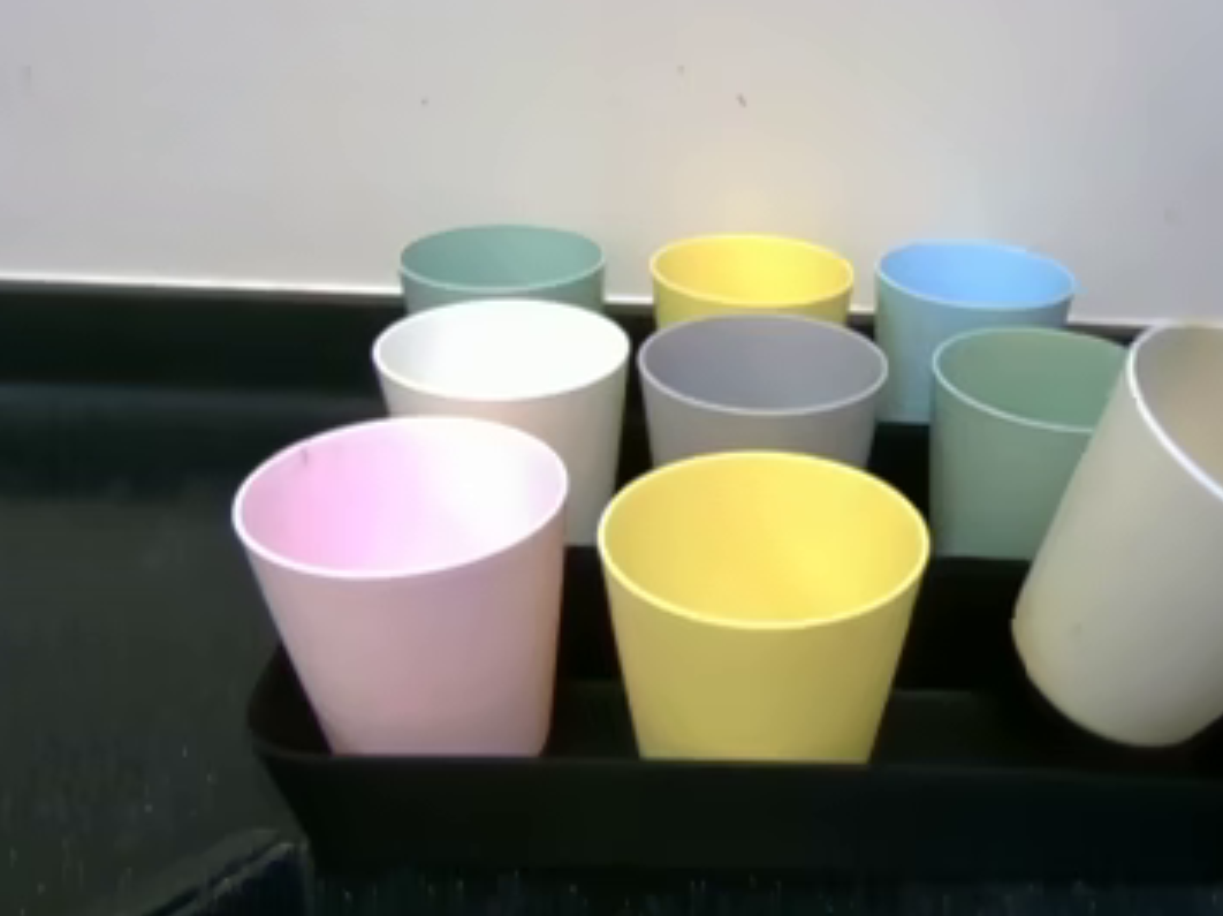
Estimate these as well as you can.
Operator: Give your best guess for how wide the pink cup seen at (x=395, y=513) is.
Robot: 2.5 inches
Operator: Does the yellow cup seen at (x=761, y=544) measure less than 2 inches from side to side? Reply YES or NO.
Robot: NO
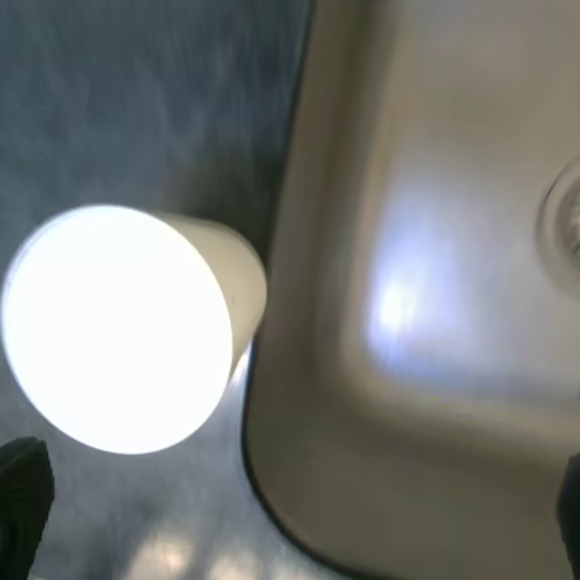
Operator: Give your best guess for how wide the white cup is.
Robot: 3.0 inches
